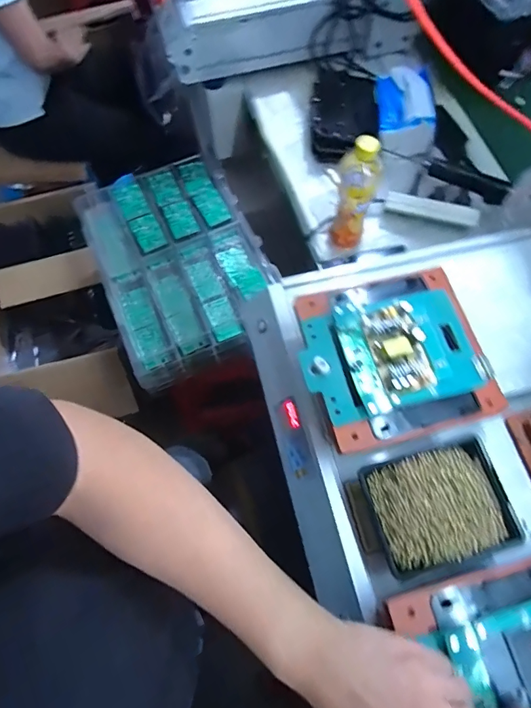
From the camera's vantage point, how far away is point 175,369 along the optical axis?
3.130 feet

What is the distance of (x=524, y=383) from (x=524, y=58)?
85.9cm

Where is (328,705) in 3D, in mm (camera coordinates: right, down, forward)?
(48, 271, 332)

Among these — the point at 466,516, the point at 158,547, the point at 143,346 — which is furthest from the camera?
the point at 143,346

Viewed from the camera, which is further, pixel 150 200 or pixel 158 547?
pixel 150 200

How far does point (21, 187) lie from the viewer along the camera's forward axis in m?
1.353

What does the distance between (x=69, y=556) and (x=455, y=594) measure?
0.354 metres

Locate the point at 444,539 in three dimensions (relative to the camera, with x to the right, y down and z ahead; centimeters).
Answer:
(18.5, 19.3, 44.7)

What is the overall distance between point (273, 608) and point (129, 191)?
3.343 feet

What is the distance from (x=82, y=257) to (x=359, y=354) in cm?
101.9

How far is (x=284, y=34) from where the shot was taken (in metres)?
0.919

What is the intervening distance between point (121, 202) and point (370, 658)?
1046 mm

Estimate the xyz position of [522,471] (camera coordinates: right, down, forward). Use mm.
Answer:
(313, 144, 526)

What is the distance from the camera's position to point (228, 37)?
899mm

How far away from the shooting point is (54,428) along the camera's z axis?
0.921 ft

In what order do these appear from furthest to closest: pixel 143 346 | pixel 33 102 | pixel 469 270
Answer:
pixel 33 102 > pixel 143 346 > pixel 469 270

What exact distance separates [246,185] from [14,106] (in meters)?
0.635

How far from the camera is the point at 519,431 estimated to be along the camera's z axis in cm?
53.4

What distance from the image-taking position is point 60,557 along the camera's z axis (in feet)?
0.987

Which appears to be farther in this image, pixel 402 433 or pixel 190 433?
pixel 190 433

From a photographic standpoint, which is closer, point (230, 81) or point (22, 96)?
point (230, 81)

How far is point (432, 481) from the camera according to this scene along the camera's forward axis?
464 millimetres

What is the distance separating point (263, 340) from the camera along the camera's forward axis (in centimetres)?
60.9
